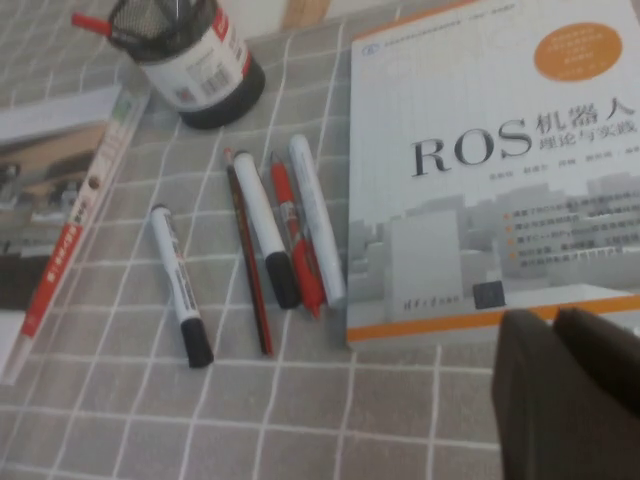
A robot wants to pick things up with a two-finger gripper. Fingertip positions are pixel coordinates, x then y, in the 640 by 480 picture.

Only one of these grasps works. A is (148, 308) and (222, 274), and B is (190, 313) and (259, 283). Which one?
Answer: A

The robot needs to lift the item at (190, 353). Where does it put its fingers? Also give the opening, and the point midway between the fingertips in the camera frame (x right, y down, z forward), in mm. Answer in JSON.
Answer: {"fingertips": [[161, 293], [203, 269]], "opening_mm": 35, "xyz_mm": [-91, 25, 426]}

